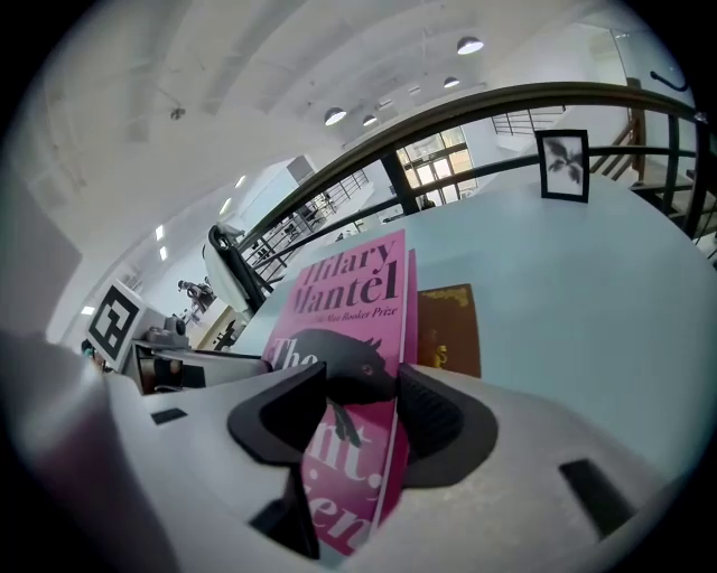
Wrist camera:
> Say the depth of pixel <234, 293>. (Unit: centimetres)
About 78.8 centimetres.
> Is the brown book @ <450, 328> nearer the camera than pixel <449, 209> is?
Yes.
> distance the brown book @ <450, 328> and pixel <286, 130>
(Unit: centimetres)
About 566.3 centimetres.
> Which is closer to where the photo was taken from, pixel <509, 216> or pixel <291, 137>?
Pixel <509, 216>.
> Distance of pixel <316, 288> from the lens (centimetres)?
About 17.7 centimetres.
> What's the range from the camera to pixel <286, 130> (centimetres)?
About 342.8 centimetres.
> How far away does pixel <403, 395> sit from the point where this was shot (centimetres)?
About 8.7 centimetres.
